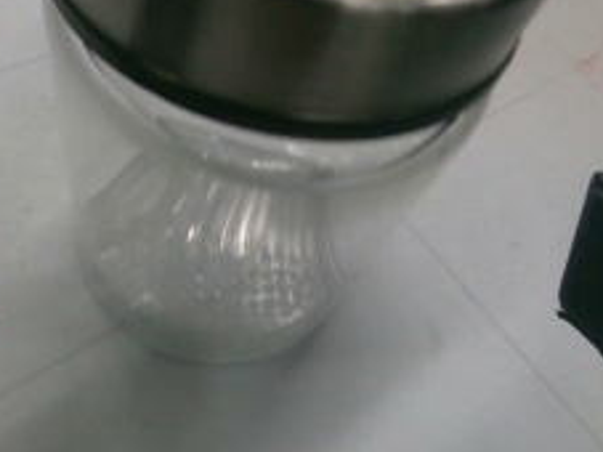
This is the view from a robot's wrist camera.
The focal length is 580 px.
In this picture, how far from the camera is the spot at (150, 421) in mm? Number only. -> 129
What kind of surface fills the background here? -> A pale, tiled-looking surface with thin lines
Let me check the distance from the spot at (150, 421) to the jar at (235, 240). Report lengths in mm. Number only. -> 54
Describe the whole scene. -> A clear container with a brushed metal top and a dark band beneath it is seen from above, with its lower part flaring out and showing ridged, shiny reflections. It is set against a pale surface crossed by thin lines. Part of a black object shows at the right edge, and the picture is a little blurry.
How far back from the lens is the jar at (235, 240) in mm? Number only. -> 159
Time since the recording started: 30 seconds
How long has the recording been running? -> 30 seconds
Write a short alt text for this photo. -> A blurry close-up of a clear glass container with a metallic top, seen from above.
